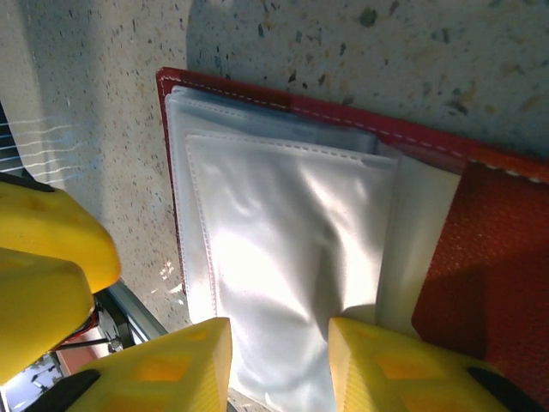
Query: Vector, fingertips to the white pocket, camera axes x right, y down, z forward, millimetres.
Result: (3, -26, -6)
